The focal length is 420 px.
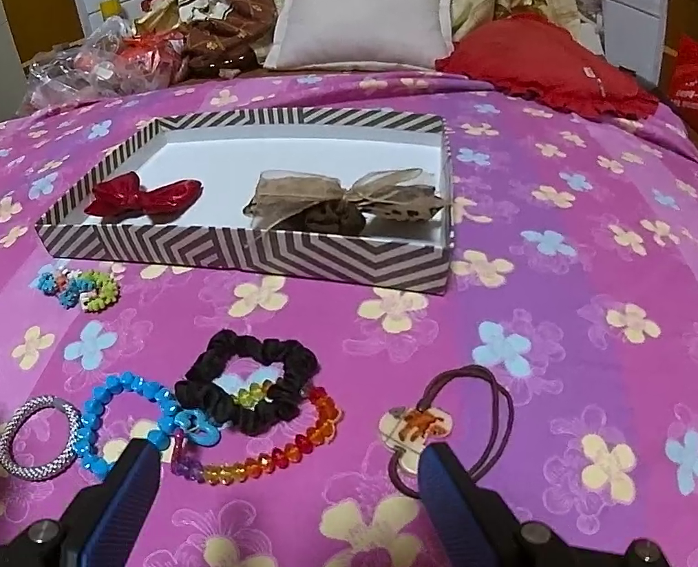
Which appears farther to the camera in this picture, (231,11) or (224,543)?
(231,11)

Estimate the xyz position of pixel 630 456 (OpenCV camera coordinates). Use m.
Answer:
(0.152, 0.082, 0.171)

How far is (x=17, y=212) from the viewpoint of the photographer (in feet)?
1.256

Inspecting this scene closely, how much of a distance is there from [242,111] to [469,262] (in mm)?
299

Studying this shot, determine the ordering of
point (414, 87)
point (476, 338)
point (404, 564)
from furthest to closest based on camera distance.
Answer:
point (414, 87), point (476, 338), point (404, 564)

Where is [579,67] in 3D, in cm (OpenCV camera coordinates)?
(39.3, -36.5, 56.0)

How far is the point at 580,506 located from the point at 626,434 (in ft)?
0.174

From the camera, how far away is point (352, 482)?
0.560ft

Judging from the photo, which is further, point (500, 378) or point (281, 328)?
point (281, 328)

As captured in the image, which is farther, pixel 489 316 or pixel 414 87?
pixel 414 87

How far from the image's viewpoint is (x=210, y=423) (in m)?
0.189

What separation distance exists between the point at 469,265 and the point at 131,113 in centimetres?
62.6

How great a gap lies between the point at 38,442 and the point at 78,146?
0.518 m

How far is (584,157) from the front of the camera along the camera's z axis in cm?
43.2

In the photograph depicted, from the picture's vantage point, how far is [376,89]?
1.770ft

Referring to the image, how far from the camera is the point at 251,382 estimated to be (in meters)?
0.212

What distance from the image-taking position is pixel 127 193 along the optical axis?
1.105 ft

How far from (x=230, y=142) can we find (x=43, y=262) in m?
0.239

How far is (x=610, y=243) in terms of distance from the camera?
30.6 cm

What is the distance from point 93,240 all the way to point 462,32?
93.5 cm

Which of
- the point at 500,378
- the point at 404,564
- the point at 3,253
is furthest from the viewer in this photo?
the point at 3,253

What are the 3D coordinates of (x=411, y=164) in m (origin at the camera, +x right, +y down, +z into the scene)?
(0.061, -0.113, 0.387)

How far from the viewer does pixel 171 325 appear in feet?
0.797
